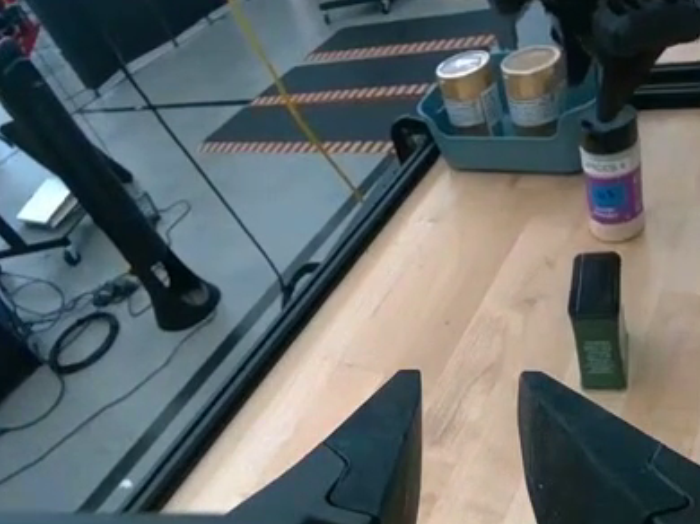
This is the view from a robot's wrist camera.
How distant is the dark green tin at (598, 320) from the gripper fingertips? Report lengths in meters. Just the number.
0.271
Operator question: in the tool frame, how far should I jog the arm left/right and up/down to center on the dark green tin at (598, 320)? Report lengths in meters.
right 0.103, down 0.077
